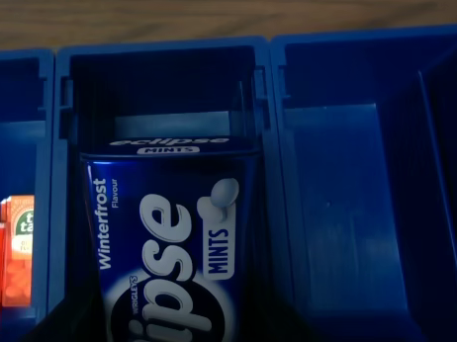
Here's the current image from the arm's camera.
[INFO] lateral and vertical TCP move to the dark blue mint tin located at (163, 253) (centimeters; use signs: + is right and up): (-0.4, +2.8)
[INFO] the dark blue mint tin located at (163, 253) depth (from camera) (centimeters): 6.5
